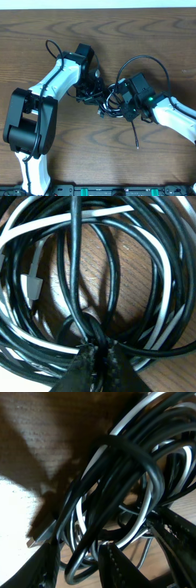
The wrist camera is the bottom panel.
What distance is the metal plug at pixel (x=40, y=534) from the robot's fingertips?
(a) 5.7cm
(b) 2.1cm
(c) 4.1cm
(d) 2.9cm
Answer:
(c)
